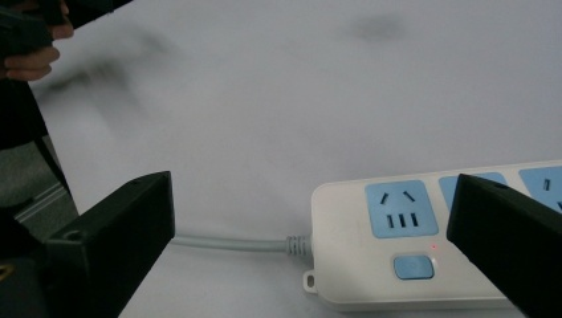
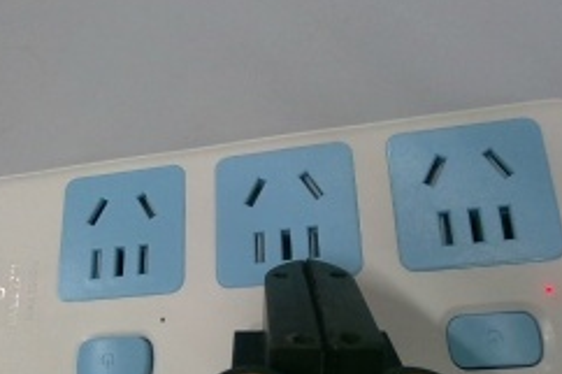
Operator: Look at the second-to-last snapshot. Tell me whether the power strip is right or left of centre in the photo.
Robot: right
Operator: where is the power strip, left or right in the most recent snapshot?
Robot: right
